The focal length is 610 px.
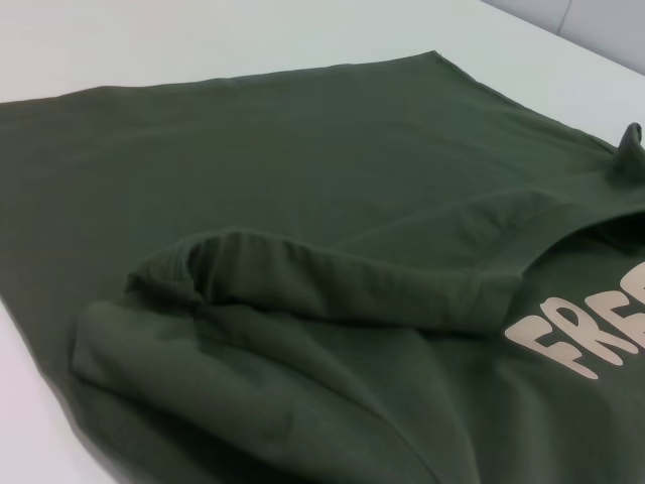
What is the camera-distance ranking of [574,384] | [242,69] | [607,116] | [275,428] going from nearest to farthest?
1. [275,428]
2. [574,384]
3. [242,69]
4. [607,116]

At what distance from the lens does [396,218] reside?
396mm

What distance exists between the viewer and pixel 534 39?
2.879ft

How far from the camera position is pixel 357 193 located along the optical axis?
414 mm

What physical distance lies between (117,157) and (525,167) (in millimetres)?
317

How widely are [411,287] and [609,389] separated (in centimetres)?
9.9

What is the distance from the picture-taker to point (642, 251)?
0.42m

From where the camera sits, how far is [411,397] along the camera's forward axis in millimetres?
265

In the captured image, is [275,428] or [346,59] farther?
[346,59]

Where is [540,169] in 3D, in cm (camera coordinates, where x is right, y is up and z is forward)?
(18.4, 6.2, 50.5)

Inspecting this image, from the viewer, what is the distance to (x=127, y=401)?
0.791 feet

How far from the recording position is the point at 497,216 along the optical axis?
15.51 inches

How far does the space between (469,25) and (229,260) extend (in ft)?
2.36

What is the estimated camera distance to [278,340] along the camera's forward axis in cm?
27.0

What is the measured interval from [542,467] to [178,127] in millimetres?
321

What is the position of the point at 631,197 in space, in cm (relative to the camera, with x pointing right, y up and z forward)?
(24.4, 3.8, 47.9)

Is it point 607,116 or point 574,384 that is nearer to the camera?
point 574,384

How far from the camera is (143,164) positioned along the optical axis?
1.272 ft

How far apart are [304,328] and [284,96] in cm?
29.3

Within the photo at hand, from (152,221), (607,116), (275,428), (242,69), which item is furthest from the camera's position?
(607,116)

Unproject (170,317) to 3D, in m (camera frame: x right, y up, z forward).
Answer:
(-0.064, -0.031, 0.271)

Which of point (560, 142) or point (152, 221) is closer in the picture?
point (152, 221)

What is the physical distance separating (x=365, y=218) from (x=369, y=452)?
185 mm
